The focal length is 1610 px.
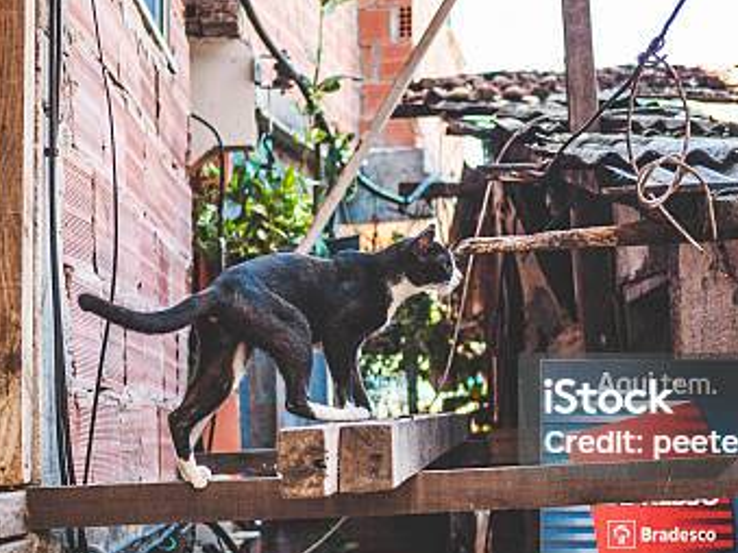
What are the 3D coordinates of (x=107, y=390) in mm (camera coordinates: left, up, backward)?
(1008, -441, -6227)

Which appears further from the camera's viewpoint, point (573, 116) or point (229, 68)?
point (229, 68)

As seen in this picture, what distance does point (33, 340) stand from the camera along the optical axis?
4.50 metres

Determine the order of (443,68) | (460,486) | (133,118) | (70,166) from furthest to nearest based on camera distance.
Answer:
(443,68) > (133,118) > (70,166) > (460,486)

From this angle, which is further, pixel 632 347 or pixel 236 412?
pixel 236 412

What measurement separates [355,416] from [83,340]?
1.37m

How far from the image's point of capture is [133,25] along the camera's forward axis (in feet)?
23.5

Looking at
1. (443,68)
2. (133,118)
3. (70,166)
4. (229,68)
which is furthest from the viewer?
(443,68)

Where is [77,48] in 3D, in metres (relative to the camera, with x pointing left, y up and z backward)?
(1.02, 0.80, -5.62)

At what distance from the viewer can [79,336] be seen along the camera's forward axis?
225 inches

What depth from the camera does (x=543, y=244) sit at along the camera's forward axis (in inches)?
238

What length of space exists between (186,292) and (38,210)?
4.42 metres

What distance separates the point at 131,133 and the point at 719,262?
8.51 ft

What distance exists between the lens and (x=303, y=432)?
3.99 meters

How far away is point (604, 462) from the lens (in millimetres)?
4799

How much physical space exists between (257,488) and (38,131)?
4.01 ft

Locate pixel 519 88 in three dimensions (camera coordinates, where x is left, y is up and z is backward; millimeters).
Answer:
(-867, 1086, -9234)

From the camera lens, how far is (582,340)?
8815mm

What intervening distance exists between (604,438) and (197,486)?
1509mm

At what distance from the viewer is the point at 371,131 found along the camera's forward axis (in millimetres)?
5322

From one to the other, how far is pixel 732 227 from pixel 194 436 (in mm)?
1918

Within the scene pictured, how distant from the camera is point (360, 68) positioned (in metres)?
17.5

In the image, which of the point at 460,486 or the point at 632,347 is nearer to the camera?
the point at 460,486
